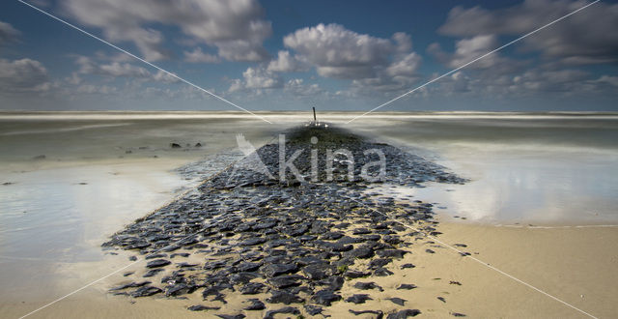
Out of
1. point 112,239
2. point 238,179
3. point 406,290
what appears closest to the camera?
point 406,290

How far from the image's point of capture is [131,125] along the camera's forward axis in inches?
1838

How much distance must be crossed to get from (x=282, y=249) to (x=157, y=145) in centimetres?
2129

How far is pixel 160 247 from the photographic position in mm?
5367

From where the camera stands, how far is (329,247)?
5.23 m

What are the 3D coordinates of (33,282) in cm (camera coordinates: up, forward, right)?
(-159, 435, -355)

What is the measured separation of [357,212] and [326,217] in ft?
2.60

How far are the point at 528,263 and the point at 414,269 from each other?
1599mm

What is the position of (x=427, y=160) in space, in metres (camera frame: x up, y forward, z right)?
(-0.07, 16.20, 5.67)

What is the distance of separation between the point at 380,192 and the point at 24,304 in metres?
7.52

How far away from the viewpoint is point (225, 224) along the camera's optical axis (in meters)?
6.47

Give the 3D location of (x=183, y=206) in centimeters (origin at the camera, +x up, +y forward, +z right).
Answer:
(-110, 796, -295)

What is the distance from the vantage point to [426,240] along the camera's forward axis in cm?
557

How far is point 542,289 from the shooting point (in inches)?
156

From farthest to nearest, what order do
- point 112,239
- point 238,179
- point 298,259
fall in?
point 238,179
point 112,239
point 298,259

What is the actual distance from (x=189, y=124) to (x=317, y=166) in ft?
142

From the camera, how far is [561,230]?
6.04 meters

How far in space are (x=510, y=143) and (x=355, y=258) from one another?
2481cm

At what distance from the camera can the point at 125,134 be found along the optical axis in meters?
32.3

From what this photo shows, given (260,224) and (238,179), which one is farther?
(238,179)

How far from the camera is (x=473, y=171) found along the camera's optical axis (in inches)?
515

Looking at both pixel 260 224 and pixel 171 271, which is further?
pixel 260 224

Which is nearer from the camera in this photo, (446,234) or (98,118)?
(446,234)
